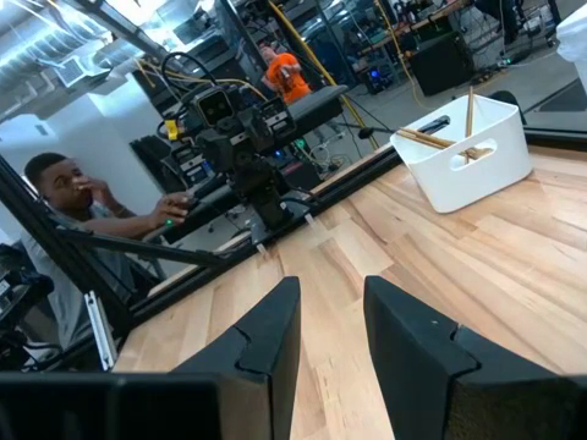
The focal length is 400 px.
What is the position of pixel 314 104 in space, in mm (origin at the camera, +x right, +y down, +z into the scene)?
(60, -326, 1119)

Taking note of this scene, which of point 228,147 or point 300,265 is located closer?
point 228,147

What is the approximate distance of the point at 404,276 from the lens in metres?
0.432

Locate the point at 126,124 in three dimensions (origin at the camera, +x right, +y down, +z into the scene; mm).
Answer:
(-2172, -1249, 5185)

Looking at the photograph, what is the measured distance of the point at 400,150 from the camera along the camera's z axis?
0.610 m

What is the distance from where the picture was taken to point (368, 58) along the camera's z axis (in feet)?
16.789

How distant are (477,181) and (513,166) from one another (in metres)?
0.043

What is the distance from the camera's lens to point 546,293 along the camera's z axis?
0.305 m

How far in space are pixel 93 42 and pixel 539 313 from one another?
5.376 m

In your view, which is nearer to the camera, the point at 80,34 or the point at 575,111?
the point at 575,111

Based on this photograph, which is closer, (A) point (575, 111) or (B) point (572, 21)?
(B) point (572, 21)

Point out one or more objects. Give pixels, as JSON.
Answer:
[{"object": "person", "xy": [77, 209]}]

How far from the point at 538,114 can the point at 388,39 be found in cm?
285.8

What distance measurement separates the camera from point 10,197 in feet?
2.247

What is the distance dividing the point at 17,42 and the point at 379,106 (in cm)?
393.3

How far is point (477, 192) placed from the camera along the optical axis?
47.6 cm

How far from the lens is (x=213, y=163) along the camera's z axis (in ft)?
1.861

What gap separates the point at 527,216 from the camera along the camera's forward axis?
1.318ft
